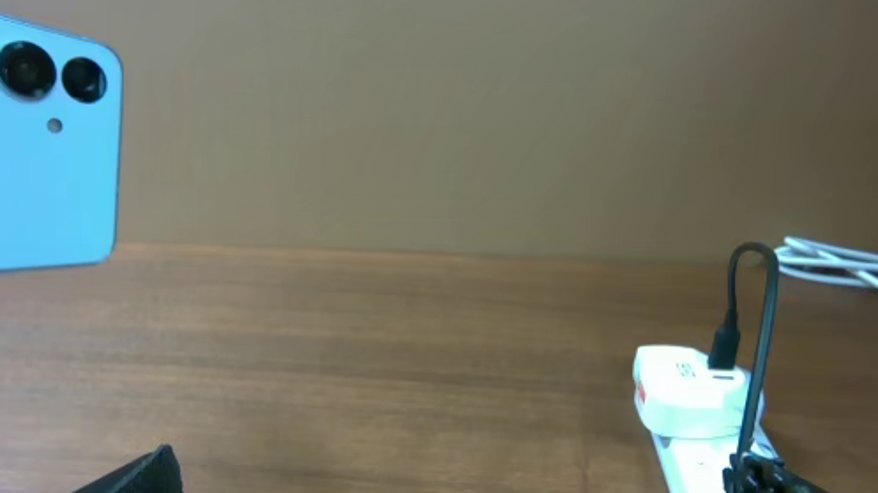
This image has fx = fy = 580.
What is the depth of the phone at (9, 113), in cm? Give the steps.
True size: about 6.9 cm
Endpoints: (9, 18), (9, 269)
Size in pixels = 269 - 18 = 251 px
Distance from the camera = focal length * true size / size in pixels = 580 * 6.9 / 251 = 15.9 cm
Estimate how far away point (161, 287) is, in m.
0.564
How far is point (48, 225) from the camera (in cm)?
17.4
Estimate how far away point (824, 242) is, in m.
0.627
